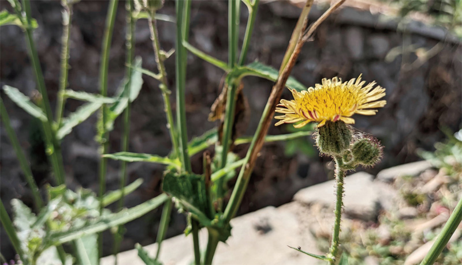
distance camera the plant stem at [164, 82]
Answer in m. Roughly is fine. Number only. 0.25
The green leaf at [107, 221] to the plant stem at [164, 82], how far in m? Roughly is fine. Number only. 0.07
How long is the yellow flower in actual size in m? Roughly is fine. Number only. 0.04
